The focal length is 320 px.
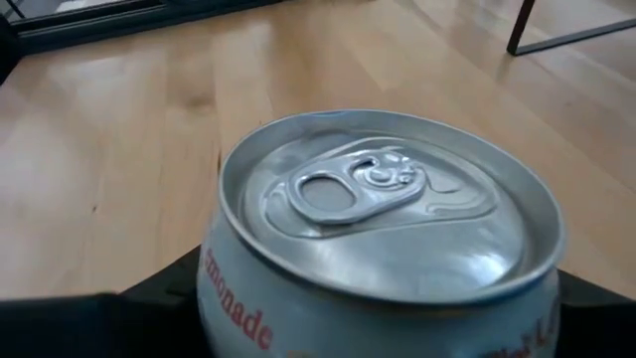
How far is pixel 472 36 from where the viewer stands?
1.074 ft

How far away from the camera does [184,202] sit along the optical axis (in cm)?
22.0

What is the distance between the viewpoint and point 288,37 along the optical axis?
0.368 m

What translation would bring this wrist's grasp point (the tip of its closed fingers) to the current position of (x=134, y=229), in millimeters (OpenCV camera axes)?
(-129, 15, 100)

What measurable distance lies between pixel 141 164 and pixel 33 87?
22.2 cm

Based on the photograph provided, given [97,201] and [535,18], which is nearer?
[97,201]

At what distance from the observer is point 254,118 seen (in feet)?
0.897

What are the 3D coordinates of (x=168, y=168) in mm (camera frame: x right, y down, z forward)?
(-112, -7, 244)

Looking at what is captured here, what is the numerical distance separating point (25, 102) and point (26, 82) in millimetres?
50

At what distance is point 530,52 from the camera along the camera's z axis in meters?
0.297

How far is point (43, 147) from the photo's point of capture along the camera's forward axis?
0.277m

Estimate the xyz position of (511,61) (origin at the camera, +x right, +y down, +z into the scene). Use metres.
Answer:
(0.177, -0.106, 0.292)

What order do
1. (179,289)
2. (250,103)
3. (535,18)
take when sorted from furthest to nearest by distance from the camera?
(535,18)
(250,103)
(179,289)

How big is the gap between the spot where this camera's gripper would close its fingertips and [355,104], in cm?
18.3

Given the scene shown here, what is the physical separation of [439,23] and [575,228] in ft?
0.869

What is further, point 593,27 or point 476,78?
point 593,27

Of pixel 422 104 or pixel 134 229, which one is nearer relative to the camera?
pixel 134 229

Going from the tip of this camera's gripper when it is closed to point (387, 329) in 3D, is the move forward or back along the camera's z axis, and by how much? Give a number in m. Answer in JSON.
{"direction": "back", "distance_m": 0.062}

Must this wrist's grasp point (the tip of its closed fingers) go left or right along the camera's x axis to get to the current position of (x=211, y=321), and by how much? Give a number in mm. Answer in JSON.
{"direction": "left", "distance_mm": 30}

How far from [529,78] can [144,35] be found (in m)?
0.438

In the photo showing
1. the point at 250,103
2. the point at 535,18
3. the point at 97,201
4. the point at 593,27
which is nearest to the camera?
the point at 97,201

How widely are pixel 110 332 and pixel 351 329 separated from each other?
31 millimetres

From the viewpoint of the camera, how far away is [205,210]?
0.213 metres

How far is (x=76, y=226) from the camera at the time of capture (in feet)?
0.706

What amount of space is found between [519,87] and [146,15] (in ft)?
1.424

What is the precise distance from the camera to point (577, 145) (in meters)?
0.218

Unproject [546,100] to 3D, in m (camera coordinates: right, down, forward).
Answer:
(0.180, -0.060, 0.252)
